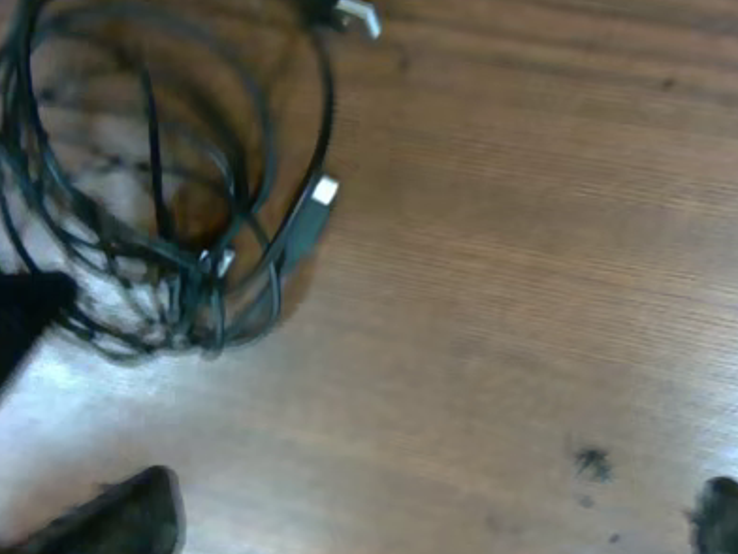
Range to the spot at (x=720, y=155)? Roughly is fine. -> Roughly 19 cm
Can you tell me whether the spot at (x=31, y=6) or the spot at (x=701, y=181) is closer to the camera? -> The spot at (x=701, y=181)
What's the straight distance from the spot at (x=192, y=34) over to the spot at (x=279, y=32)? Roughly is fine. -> Roughly 4 cm
